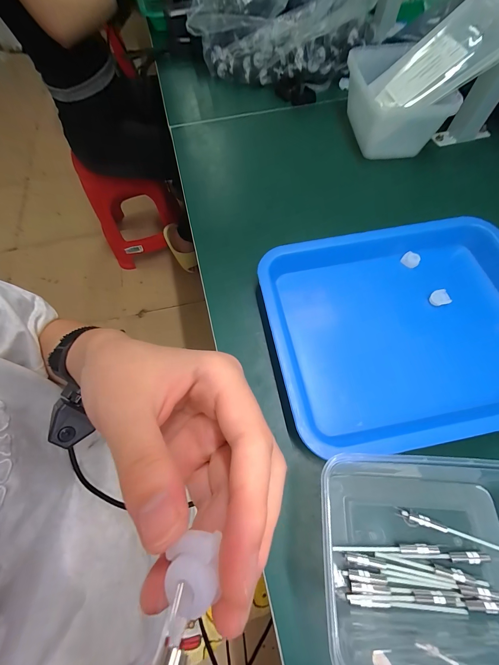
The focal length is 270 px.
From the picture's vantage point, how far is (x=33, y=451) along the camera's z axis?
0.784ft

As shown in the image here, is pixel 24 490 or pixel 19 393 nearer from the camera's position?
pixel 24 490

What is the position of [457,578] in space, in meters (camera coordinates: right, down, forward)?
(0.152, 0.180, 0.197)

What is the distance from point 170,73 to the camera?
54.0 cm

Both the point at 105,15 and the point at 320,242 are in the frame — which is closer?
the point at 320,242

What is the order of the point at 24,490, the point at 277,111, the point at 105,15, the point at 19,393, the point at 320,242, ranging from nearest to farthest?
1. the point at 24,490
2. the point at 19,393
3. the point at 320,242
4. the point at 277,111
5. the point at 105,15

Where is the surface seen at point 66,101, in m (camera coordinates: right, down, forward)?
(-0.473, -0.596, 0.695)

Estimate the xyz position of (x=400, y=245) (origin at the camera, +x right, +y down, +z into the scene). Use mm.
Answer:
(179, -103, 319)

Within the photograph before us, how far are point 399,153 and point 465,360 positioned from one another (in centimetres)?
32.6

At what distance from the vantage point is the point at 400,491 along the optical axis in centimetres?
22.5

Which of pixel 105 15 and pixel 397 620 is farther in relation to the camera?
pixel 105 15

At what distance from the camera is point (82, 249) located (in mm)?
1325

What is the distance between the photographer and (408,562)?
0.661 feet

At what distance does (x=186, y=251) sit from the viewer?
1.151 m

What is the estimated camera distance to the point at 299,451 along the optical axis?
240 mm

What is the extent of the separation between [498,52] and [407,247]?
0.250 m

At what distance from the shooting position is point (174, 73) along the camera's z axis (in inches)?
21.02

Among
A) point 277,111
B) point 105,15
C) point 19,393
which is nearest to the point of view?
point 19,393

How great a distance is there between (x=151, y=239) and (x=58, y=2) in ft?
2.136

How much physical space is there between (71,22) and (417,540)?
3.469 feet

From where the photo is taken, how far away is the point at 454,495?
22.3 cm

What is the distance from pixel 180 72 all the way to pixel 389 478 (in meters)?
0.747

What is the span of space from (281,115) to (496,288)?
1.458ft
